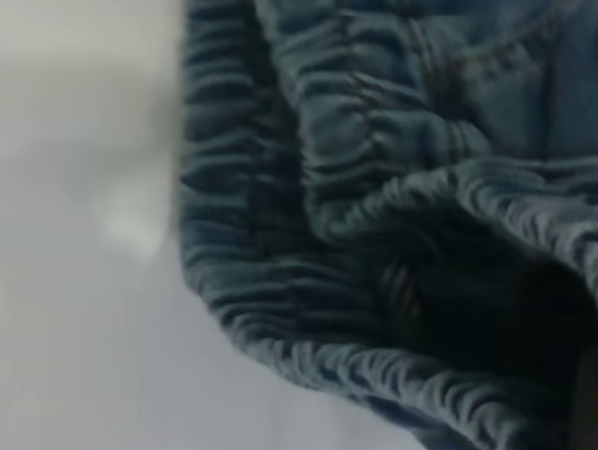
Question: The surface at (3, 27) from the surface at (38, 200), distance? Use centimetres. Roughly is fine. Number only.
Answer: 4

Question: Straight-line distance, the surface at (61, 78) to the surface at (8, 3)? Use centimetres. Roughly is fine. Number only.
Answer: 2

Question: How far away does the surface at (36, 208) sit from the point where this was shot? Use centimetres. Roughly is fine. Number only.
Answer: 23

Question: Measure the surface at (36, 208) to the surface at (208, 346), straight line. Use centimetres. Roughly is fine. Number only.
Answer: 6

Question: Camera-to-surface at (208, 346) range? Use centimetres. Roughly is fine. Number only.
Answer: 25

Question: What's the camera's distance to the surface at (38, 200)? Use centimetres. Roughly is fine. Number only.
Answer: 23

